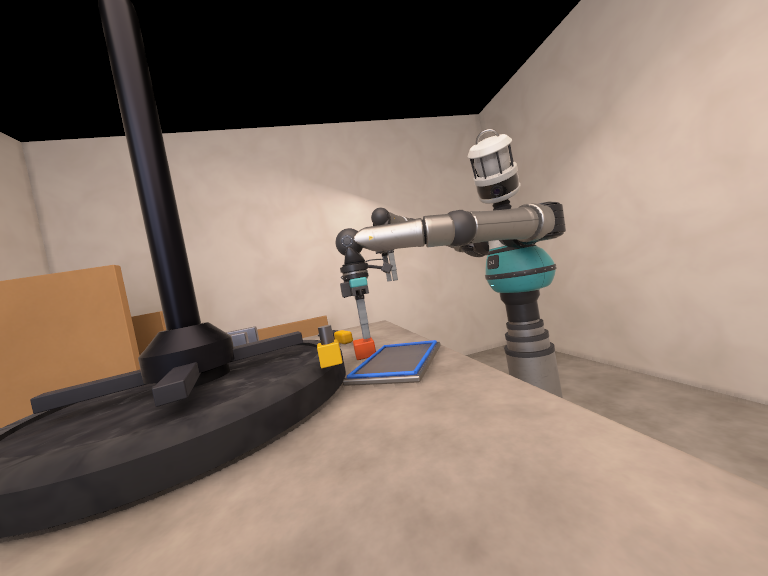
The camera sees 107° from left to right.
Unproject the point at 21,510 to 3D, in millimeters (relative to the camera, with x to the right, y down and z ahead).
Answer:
(-346, 212, 273)

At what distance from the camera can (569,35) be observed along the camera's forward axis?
2.068 m

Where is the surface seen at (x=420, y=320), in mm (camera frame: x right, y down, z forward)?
(385, 343, 3028)

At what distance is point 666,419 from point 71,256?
4.250 metres

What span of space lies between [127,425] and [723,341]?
98.47 inches

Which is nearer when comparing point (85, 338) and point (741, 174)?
point (741, 174)

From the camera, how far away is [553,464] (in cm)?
24.4

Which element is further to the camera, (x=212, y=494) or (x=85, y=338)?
(x=85, y=338)

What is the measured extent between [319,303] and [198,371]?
7.643ft

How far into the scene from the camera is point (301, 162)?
2782 mm

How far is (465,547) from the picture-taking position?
18.7 cm

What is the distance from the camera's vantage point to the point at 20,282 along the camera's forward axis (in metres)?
1.554

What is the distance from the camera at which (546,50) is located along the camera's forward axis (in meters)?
2.264

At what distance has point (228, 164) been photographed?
2.640 meters

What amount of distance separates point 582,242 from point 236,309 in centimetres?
300.7

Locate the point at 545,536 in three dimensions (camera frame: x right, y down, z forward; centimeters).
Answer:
(10.4, 16.0, 18.4)

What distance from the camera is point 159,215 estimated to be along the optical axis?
52.4 cm

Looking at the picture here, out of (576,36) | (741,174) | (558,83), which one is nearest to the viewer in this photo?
(741,174)

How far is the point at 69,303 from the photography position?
1.601 meters

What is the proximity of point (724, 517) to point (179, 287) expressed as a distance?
70.2 centimetres

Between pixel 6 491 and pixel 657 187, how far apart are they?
2607mm

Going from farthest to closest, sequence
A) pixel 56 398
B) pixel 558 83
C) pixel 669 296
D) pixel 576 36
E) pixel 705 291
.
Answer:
pixel 558 83
pixel 576 36
pixel 669 296
pixel 705 291
pixel 56 398

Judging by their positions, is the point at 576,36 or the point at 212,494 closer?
the point at 212,494
